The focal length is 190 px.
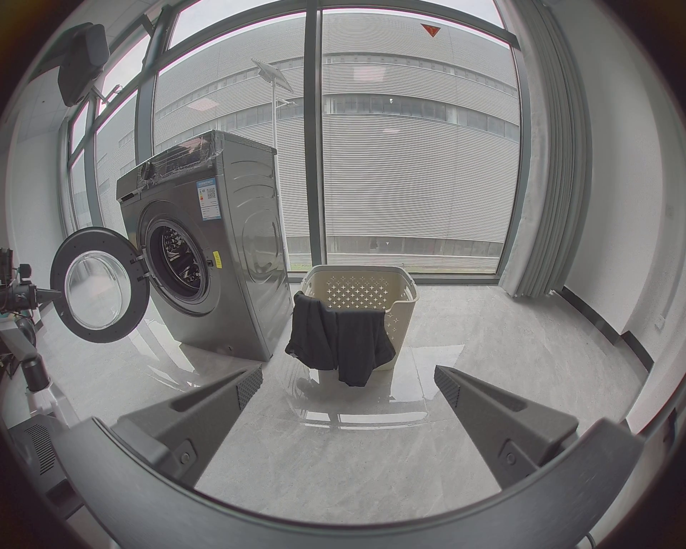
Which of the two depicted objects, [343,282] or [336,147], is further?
[336,147]

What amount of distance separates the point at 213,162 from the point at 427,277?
136.9 cm

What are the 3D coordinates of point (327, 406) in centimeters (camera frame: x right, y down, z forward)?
(-5.5, 45.5, 55.3)

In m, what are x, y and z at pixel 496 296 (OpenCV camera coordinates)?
(1.109, 0.164, 1.101)

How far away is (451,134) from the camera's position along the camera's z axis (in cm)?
89.9

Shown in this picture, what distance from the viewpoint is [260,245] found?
0.637m

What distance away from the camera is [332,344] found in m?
0.552

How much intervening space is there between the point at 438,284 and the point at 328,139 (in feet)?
4.053

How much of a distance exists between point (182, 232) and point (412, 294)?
0.773 m

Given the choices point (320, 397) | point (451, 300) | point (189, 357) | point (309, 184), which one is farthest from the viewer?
point (451, 300)

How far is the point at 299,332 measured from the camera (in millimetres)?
542

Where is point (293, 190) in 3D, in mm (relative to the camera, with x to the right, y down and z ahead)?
(-316, -525, 1084)

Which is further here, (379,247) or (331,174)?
(379,247)

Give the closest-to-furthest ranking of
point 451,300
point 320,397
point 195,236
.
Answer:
point 195,236, point 320,397, point 451,300

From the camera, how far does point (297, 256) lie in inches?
51.92

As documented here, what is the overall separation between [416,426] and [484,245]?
134.7 cm

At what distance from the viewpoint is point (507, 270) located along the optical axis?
107.6 cm

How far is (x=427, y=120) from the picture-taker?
880 mm

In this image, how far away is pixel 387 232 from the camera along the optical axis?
122.5 cm

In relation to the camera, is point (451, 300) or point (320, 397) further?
point (451, 300)

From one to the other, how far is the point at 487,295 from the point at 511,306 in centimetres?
18.9

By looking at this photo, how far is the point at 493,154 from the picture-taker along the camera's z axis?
914mm

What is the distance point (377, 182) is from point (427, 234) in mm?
499
